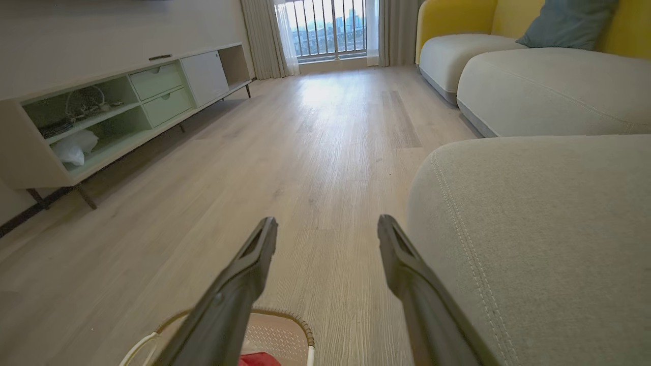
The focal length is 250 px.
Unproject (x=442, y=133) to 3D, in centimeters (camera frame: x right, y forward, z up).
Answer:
(63.3, 134.6, 26.6)

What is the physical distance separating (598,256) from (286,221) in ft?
2.526

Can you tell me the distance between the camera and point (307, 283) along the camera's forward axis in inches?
25.97

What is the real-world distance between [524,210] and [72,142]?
60.71 inches

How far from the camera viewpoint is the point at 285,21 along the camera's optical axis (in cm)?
323.5

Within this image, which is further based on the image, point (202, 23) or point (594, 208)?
point (202, 23)

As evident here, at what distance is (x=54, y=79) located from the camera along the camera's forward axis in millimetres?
1199

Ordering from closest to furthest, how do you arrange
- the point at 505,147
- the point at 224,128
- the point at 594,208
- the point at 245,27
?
the point at 594,208
the point at 505,147
the point at 224,128
the point at 245,27

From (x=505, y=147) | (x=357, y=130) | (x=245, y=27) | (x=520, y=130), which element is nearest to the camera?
(x=505, y=147)

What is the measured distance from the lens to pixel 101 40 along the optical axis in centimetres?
143.3

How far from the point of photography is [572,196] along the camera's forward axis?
27.8 centimetres

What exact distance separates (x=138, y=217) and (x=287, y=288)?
2.551ft

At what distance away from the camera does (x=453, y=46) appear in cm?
164.8

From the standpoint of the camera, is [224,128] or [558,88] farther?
[224,128]

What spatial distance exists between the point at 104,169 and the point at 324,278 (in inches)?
63.92

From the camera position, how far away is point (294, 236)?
2.689 ft

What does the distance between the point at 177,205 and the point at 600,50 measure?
2039 mm

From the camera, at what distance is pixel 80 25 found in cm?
131.2

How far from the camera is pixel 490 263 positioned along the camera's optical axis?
24.8 centimetres

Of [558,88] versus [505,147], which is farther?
[558,88]

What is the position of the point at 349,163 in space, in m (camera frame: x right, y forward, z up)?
(0.116, 1.183, 0.089)

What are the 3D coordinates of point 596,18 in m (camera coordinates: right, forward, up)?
(1.227, 1.058, 0.747)

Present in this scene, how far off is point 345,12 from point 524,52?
8.964 feet
